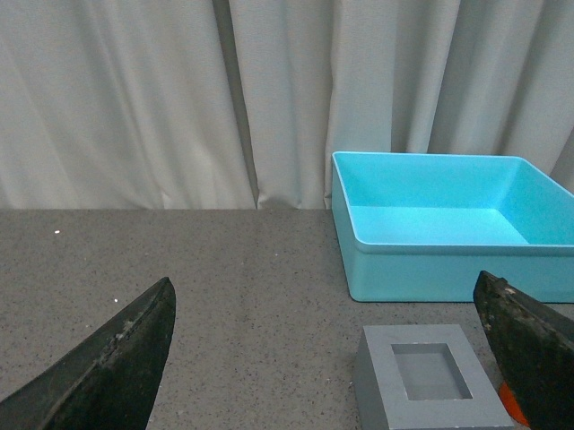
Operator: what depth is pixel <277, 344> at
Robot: About 39.7 cm.
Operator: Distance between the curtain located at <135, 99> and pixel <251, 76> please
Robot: About 17.4 cm.
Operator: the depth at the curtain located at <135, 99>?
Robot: About 51.3 cm.
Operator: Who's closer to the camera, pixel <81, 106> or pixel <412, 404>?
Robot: Pixel <412, 404>.
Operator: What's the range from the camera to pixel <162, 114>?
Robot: About 53.2 cm.
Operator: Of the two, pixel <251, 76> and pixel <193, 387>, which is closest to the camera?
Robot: Pixel <193, 387>.
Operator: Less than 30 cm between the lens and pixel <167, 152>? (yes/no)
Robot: No.
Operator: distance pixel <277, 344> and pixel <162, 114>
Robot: About 36.9 cm.
